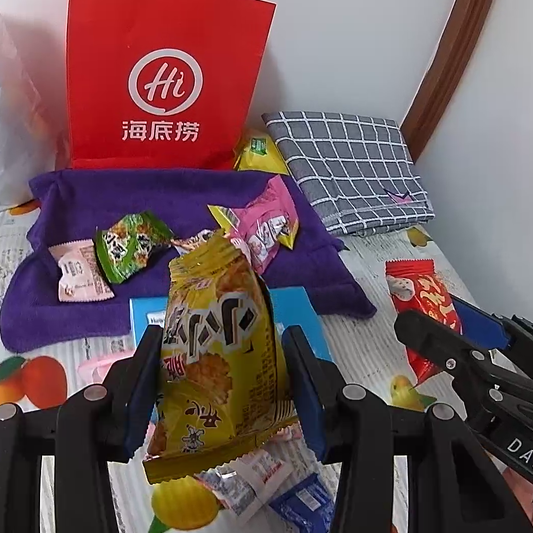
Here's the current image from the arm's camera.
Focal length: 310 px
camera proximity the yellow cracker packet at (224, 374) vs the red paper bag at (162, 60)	yellow cracker packet
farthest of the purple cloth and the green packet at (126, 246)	purple cloth
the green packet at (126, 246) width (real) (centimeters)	5.2
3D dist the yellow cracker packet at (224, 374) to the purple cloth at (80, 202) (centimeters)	34.2
